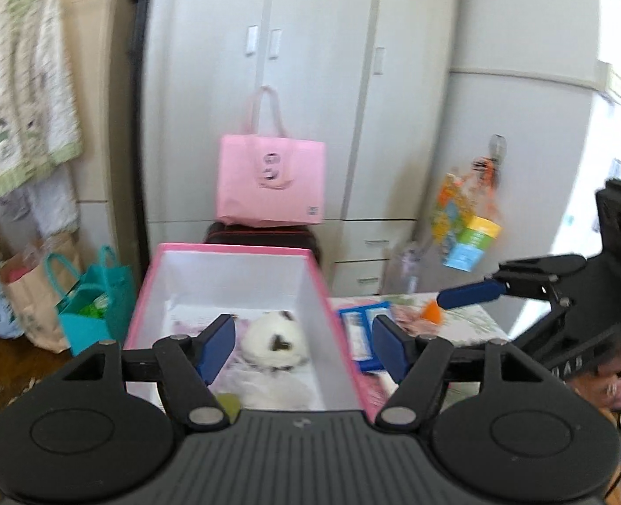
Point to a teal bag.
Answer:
[89, 302]

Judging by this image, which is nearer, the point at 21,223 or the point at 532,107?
the point at 532,107

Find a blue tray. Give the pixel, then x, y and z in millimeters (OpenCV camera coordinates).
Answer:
(357,332), at (67, 114, 454)

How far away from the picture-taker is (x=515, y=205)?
81.6cm

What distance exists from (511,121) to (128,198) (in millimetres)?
1404

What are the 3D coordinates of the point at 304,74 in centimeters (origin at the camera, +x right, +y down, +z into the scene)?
(-1.7, -55.3, 91.8)

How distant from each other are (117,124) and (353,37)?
2.878ft

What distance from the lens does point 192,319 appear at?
0.440m

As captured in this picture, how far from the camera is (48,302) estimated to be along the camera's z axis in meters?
0.773

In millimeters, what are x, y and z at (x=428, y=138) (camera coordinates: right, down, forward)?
(460, -438, 1156)

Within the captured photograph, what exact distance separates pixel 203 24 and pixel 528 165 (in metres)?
1.019

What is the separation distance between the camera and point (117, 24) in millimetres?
769

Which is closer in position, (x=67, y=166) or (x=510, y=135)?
(x=510, y=135)

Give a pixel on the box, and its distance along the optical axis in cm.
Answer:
[143, 298], 31.9 cm

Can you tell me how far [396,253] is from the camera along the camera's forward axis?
1358 millimetres

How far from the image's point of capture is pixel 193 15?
0.722 m

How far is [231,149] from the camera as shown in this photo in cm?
90.7

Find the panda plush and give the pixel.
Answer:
(274, 340)

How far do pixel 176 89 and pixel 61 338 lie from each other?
2.892ft

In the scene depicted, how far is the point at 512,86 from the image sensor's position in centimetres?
77.8

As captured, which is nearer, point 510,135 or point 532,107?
point 532,107
